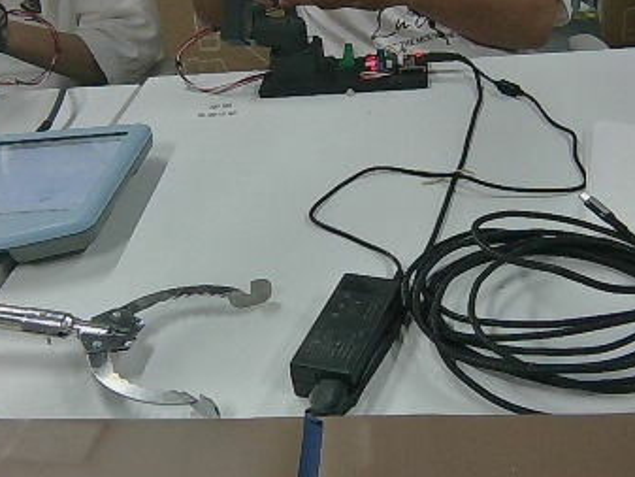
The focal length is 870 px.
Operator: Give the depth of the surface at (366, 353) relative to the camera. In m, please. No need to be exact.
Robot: 0.57m
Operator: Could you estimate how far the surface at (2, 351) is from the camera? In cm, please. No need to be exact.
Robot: 66cm
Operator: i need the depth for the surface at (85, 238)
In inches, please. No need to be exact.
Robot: 30in
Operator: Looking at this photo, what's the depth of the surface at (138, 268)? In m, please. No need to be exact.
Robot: 0.73m
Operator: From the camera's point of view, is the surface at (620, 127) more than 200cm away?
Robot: nope
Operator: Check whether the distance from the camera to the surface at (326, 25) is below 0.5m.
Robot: nope
